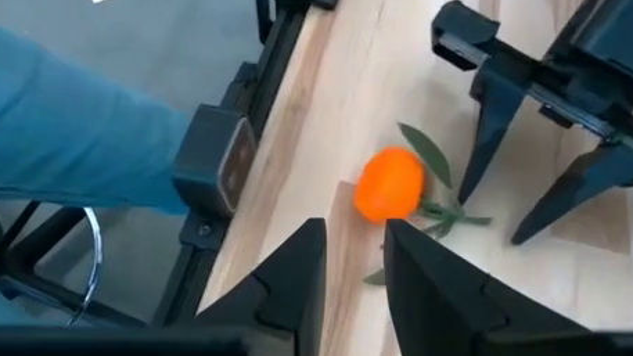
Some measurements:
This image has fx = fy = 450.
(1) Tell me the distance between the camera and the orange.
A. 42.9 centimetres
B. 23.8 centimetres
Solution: B
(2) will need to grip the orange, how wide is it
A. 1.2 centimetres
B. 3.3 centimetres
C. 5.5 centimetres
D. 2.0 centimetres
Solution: B
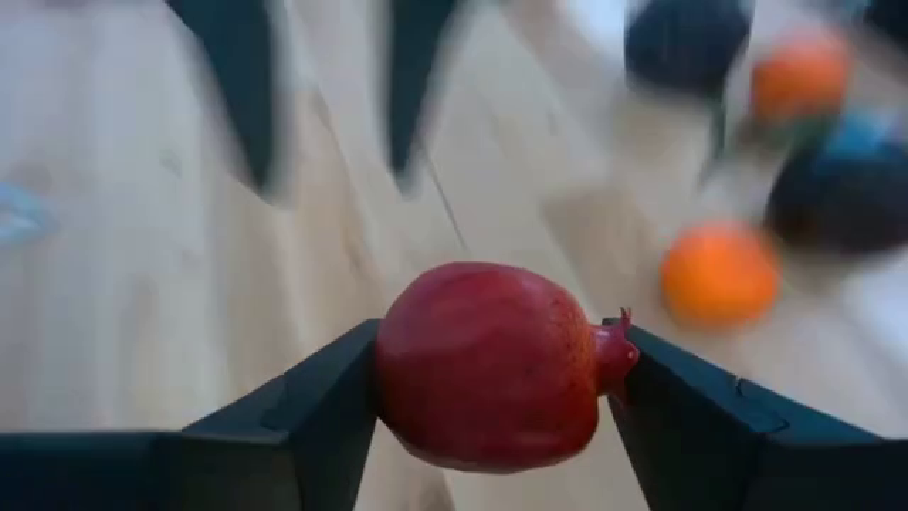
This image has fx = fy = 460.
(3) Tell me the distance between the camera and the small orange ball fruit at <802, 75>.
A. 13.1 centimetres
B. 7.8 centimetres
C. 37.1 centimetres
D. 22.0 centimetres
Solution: D
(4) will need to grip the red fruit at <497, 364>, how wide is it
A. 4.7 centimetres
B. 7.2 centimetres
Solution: A
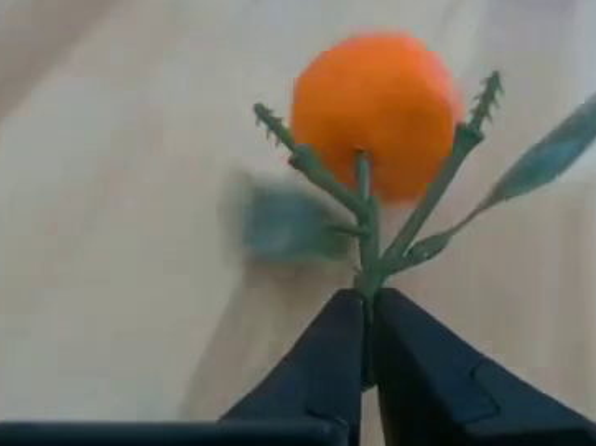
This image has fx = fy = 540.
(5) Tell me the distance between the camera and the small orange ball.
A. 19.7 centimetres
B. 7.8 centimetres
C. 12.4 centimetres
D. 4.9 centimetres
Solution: C
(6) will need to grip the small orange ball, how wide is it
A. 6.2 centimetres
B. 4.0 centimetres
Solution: B
